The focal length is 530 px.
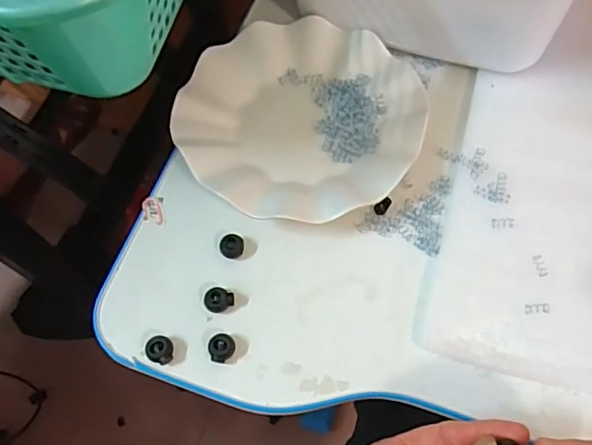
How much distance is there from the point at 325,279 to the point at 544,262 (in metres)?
0.16

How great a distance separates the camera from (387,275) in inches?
14.91

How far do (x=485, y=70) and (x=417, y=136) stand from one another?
106mm

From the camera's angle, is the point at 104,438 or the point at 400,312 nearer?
the point at 400,312

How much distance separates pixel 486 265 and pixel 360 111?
15.7cm

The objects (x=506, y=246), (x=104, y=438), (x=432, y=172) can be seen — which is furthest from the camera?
(x=104, y=438)

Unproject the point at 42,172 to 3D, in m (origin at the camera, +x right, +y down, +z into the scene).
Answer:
(-0.240, -0.045, 0.525)

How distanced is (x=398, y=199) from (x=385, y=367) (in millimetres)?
129

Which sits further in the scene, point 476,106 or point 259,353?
point 476,106

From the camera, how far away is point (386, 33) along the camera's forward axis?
0.44 meters

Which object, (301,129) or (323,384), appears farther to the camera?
(301,129)

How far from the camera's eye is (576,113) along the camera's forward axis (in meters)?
0.42

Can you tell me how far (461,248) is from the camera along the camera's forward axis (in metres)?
0.38

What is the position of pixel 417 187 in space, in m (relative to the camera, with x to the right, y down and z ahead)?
(0.095, -0.026, 0.407)

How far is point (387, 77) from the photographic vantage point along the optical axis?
432 mm

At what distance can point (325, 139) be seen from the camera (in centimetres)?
42.1

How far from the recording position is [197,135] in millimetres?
412

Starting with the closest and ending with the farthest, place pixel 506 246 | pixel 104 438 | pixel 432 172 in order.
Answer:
pixel 506 246, pixel 432 172, pixel 104 438

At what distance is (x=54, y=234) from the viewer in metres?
0.54

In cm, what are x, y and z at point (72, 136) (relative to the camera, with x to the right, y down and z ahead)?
(-41.6, -15.7, 103.9)

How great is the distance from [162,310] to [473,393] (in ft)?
0.73

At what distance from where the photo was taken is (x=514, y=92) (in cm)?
43.4

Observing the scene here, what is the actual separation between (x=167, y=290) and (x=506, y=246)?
24.6 cm
